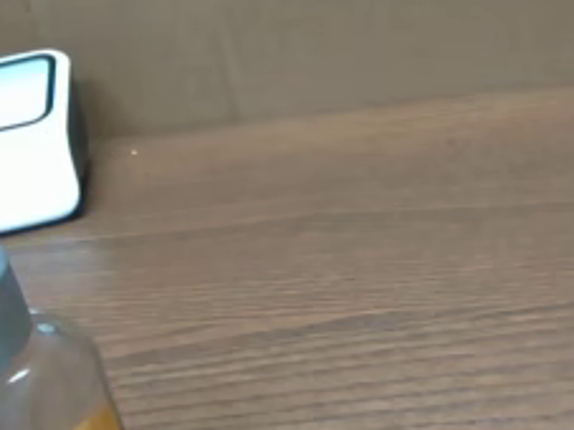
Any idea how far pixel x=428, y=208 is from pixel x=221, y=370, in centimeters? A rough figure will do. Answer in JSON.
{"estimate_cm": 16}
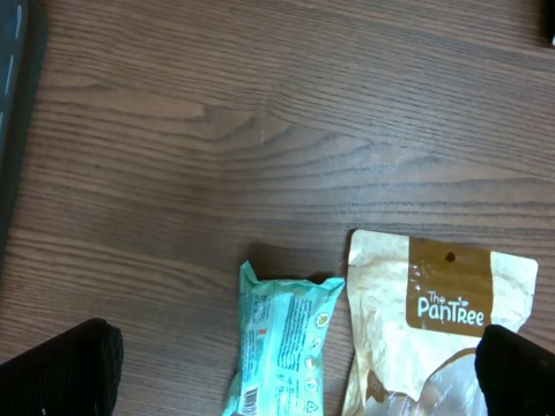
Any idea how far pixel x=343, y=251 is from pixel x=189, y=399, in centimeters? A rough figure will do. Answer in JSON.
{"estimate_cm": 17}
